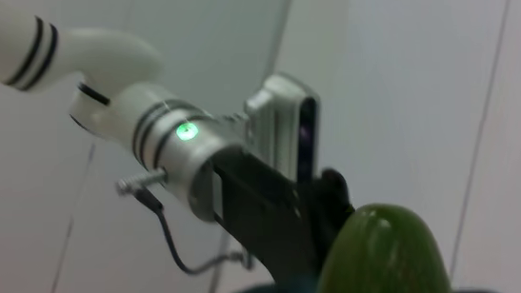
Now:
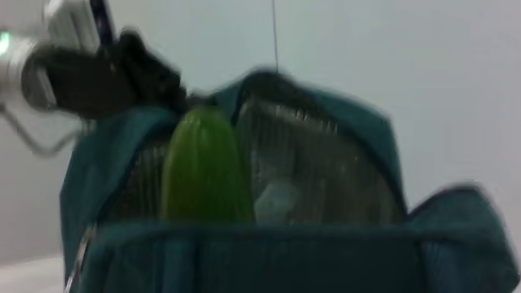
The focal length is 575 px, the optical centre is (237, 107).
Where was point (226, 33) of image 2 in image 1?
[412, 173]
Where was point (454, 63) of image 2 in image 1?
out of view
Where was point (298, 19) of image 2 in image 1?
[513, 188]
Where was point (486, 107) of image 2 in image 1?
out of view
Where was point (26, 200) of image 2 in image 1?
[150, 269]
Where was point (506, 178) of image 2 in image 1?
out of view
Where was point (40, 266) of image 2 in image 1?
out of view
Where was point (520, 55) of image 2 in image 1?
out of view
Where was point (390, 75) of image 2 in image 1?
out of view
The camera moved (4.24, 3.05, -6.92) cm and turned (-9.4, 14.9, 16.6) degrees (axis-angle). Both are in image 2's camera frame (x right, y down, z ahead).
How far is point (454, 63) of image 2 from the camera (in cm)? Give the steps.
Same point in image 1: out of view, so can't triangulate
Depth by eye ≈ 54.4 cm
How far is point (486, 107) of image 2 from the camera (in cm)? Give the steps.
Same point in image 1: out of view, so can't triangulate
Depth by eye ≈ 52.3 cm
